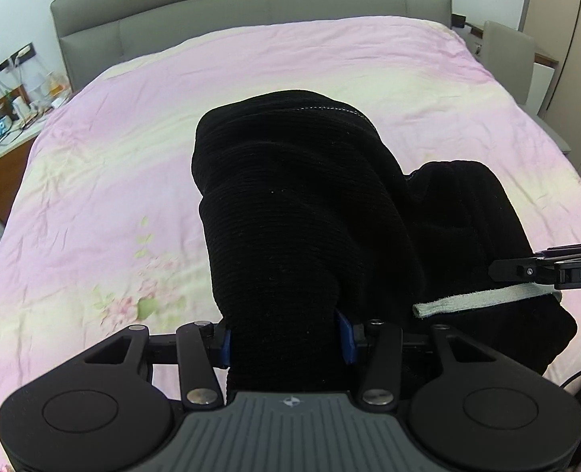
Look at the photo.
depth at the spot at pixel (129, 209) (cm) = 51.1
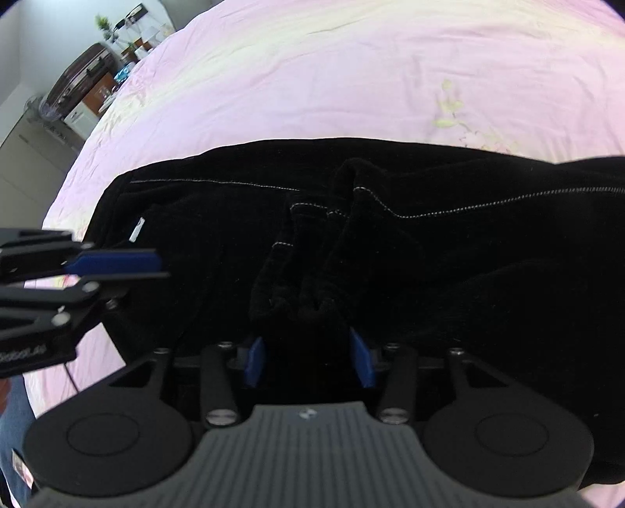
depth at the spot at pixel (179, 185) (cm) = 32.5
